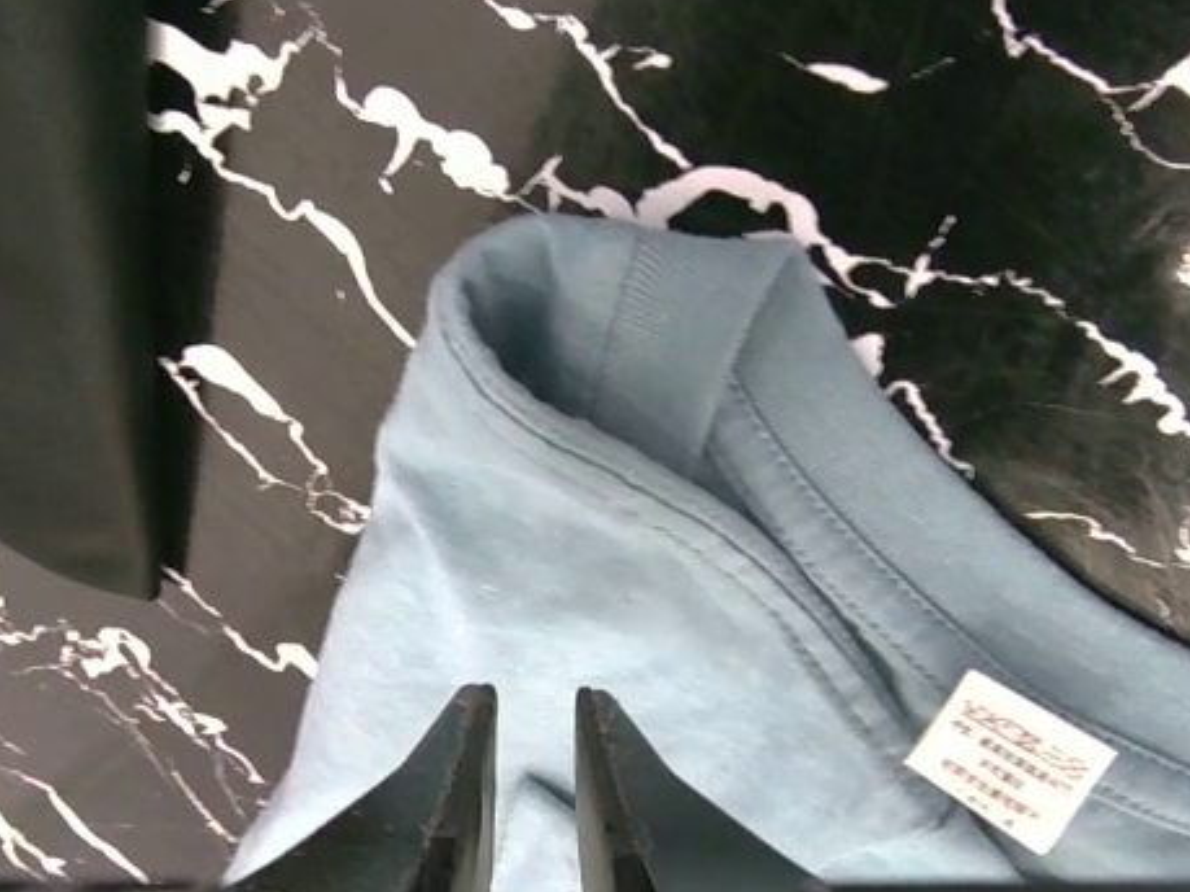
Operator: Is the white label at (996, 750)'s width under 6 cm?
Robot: Yep.
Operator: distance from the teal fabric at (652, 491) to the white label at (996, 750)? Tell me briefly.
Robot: Best guess: 6.8 cm.
